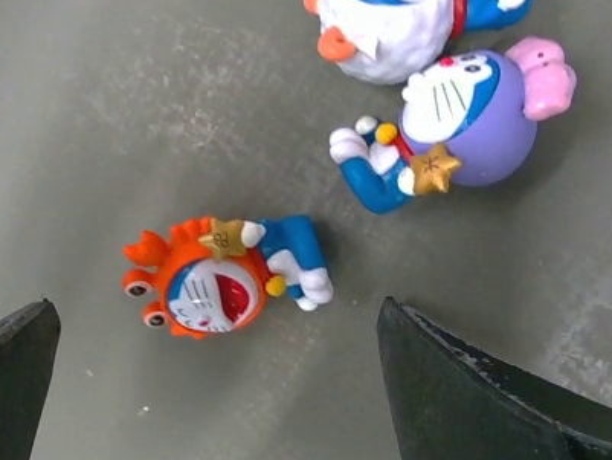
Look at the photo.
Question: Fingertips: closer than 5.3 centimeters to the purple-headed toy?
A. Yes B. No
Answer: B.

